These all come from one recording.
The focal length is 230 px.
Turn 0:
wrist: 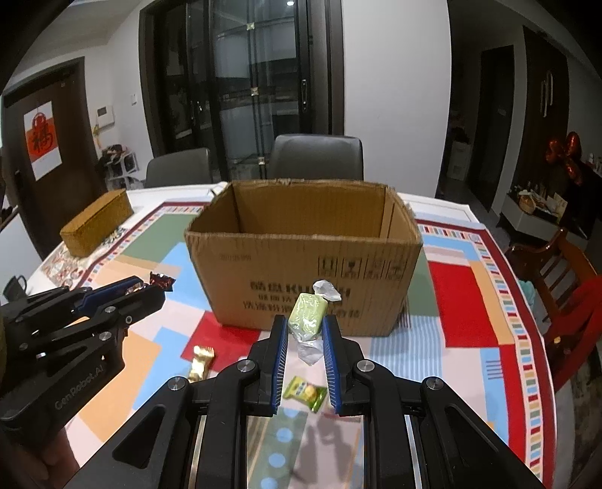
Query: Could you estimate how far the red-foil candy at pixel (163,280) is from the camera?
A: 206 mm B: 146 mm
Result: B
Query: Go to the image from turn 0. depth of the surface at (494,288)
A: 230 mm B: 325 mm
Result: B
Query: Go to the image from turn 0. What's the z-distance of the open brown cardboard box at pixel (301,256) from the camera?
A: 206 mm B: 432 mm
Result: A
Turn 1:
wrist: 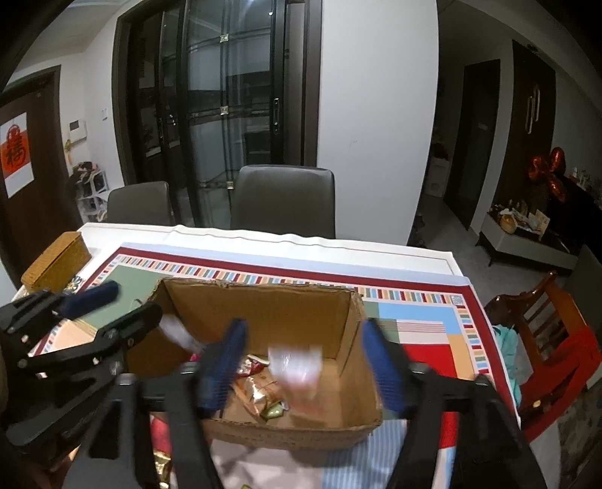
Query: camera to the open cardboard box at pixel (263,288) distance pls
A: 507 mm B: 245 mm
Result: B
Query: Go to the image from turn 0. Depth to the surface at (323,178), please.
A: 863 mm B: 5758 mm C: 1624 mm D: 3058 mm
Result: A
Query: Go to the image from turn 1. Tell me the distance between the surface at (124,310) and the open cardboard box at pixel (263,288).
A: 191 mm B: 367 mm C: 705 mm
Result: B
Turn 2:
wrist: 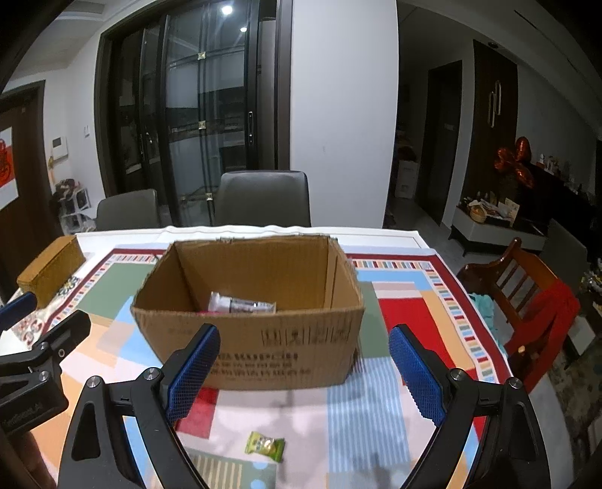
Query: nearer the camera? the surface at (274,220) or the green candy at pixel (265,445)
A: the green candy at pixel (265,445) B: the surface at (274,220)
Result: A
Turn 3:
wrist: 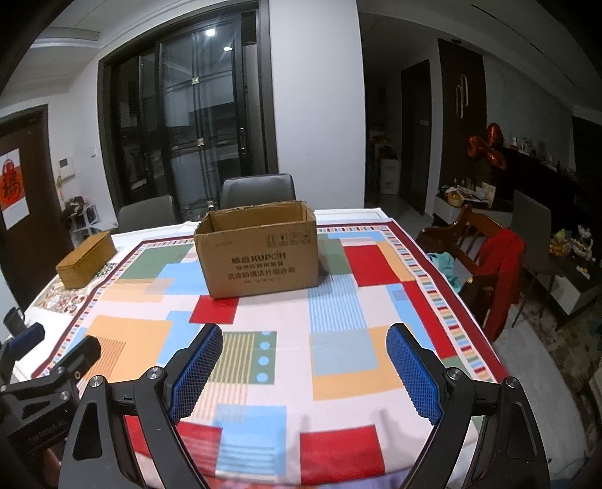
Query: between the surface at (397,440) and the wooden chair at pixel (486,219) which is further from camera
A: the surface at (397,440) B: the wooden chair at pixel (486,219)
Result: B
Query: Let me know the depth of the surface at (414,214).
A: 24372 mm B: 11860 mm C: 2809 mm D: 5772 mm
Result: C
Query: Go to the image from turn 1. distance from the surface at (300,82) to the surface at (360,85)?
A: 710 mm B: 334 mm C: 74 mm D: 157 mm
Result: B
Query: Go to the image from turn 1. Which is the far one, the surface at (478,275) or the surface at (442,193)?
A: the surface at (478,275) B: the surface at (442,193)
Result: B
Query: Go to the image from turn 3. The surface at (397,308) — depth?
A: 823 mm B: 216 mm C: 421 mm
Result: C
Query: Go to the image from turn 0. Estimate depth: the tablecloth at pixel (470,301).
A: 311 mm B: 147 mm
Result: A
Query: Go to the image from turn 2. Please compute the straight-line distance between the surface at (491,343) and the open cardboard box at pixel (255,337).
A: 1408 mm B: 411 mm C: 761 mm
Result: B
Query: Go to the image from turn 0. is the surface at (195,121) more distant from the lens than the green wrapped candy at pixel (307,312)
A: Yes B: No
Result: A
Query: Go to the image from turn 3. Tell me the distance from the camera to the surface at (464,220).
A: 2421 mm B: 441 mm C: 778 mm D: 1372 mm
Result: C
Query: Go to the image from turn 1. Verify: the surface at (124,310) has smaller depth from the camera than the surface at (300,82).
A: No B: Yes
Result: B
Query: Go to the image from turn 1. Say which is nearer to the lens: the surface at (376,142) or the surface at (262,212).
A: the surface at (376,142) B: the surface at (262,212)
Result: B
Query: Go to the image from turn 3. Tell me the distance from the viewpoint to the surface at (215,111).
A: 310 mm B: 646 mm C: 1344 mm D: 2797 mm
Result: C
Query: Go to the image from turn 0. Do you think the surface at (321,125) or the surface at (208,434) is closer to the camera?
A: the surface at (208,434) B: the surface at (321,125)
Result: A
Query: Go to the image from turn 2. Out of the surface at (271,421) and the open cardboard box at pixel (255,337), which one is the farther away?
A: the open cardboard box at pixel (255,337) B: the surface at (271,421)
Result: B
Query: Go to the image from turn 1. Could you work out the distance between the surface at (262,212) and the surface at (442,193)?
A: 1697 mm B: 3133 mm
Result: B
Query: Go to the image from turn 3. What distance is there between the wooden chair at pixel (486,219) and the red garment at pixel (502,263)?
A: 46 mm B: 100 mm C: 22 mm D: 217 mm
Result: D
